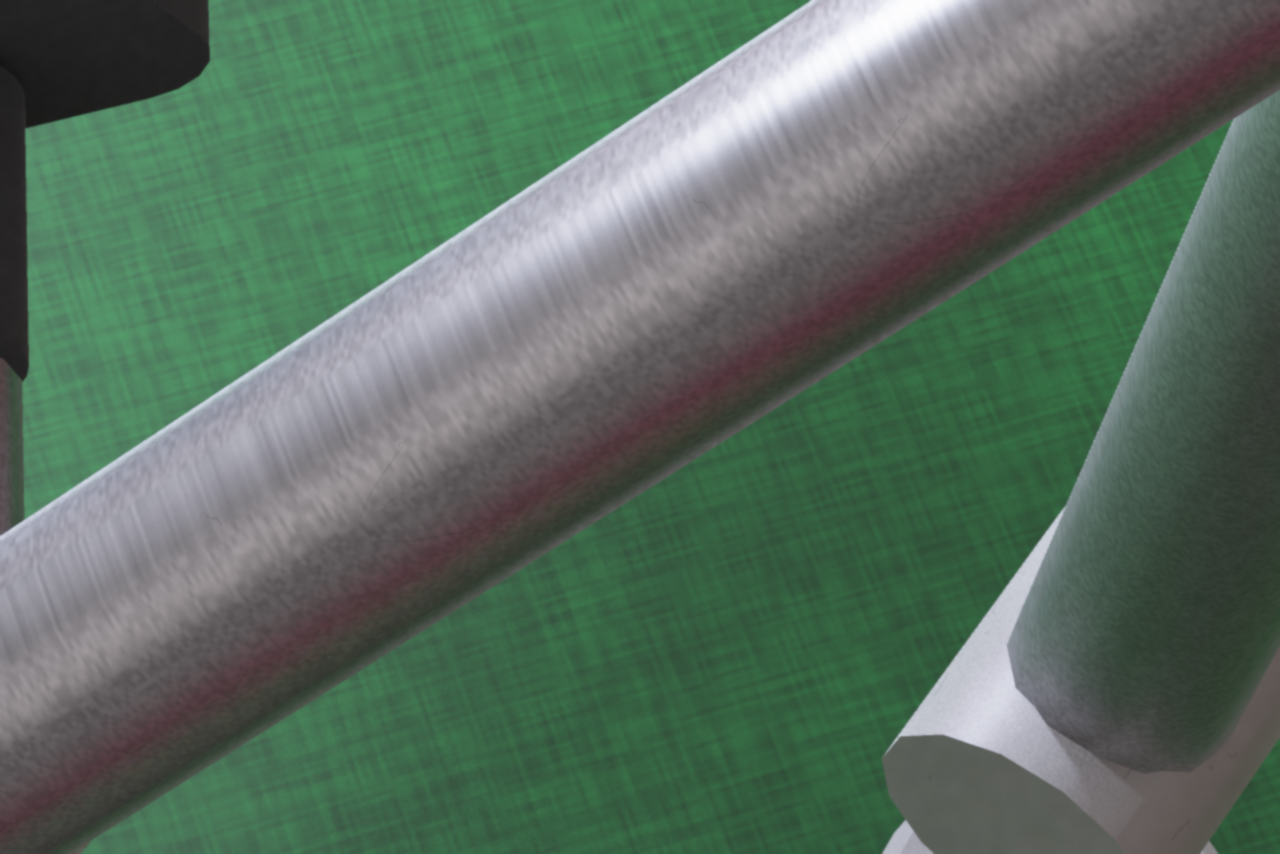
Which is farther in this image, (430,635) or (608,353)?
(430,635)

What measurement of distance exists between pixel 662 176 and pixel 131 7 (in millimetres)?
132

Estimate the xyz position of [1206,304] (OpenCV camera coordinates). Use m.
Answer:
(0.094, -0.020, 0.924)

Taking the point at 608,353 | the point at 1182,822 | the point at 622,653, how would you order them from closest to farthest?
the point at 608,353, the point at 1182,822, the point at 622,653

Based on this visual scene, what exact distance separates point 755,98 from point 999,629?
11.89 inches

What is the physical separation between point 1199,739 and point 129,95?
25.5 centimetres

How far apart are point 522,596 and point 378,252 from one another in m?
0.097

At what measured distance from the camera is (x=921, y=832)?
1.110 meters

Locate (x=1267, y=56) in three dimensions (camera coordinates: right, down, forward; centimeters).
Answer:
(8.9, -5.2, 78.7)

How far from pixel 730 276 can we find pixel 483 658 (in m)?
0.458

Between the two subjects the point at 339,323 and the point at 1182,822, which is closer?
the point at 339,323

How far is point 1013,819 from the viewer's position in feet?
3.547

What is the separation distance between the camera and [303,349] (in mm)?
840

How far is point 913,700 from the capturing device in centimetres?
125.2

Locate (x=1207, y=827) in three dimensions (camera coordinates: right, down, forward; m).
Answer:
(0.111, 0.078, 1.086)

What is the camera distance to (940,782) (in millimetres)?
1088

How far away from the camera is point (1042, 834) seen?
1.079 meters

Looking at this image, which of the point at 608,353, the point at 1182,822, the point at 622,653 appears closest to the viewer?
the point at 608,353

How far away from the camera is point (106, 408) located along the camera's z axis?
1283 mm

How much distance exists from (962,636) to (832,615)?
3.0 centimetres

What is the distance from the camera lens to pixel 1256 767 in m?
1.096

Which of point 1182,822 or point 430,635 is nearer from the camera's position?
point 1182,822

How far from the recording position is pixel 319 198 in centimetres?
131.3
